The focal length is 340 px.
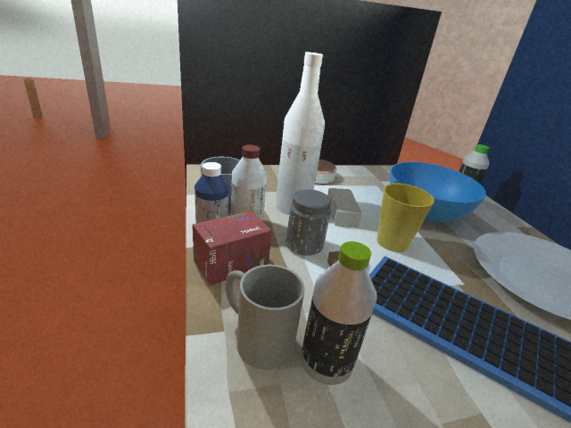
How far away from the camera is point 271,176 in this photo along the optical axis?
0.856m

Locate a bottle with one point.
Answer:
[339,316]

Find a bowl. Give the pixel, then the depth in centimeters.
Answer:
(441, 188), 82.4 centimeters

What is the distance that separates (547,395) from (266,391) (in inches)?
12.75

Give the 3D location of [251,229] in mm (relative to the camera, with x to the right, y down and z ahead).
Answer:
(-52, 24, 522)

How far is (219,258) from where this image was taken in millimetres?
493

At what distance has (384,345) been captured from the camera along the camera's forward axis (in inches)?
17.76

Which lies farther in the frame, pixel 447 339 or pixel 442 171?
pixel 442 171

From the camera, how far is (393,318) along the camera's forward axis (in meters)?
0.476

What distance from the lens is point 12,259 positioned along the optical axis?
149.5 centimetres

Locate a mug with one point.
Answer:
[265,325]

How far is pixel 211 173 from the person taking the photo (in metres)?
0.566

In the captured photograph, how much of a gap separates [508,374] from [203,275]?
421mm

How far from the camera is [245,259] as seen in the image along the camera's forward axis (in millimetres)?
525

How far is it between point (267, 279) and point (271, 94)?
784 millimetres

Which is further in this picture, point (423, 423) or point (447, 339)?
point (447, 339)

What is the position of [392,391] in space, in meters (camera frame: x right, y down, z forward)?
(0.122, 0.204, 0.396)

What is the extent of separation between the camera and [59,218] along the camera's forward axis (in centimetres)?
179.4

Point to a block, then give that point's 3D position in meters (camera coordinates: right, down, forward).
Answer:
[344, 208], at (0.118, -0.012, 0.688)

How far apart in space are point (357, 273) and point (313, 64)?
15.58 inches

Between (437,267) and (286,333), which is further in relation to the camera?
(437,267)
